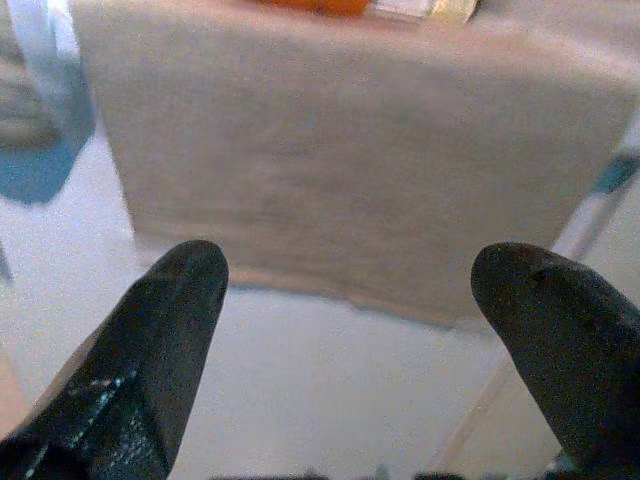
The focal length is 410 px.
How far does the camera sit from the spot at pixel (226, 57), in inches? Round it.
10 inches
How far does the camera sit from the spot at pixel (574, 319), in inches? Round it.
3 inches
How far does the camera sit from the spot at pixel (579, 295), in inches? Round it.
3 inches
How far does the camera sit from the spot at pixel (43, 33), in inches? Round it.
10 inches
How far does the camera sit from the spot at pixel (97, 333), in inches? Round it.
3 inches
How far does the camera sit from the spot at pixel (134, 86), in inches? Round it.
11 inches
